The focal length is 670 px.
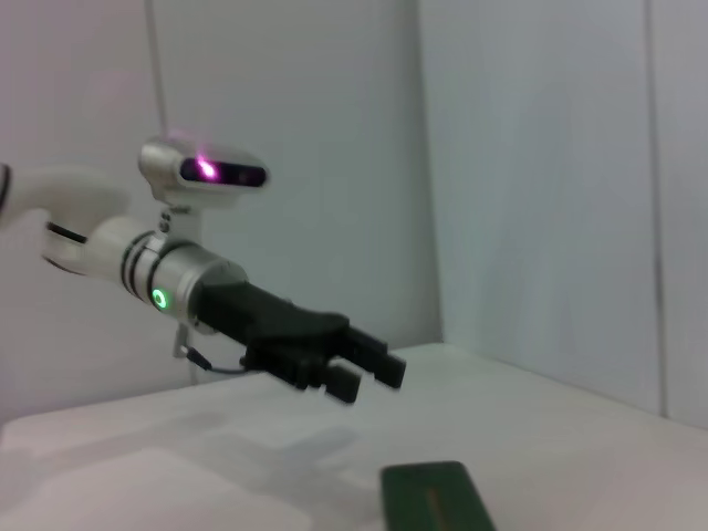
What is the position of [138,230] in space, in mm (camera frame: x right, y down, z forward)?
(-164, -27, 497)

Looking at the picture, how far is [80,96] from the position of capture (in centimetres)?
74.1

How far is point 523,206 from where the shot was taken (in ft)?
2.642

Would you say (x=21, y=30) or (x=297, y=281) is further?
(x=297, y=281)

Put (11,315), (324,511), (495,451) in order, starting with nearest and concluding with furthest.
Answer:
(324,511)
(495,451)
(11,315)

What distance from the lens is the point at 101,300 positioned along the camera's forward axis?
2.555 feet

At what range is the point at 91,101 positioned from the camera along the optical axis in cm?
74.7

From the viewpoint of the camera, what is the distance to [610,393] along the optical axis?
2.431ft

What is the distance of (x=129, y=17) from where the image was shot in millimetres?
752

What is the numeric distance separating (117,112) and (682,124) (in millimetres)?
583

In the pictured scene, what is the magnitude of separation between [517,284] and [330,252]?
259 mm

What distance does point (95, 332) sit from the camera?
0.780m

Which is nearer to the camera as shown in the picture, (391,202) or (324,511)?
(324,511)

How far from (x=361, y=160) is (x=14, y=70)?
430mm

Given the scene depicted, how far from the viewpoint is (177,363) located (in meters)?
0.833

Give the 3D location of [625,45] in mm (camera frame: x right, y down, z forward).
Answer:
(248, -208, 636)

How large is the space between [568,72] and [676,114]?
0.140 meters

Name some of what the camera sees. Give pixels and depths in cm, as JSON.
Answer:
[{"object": "case", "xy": [437, 503], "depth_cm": 47.7}]
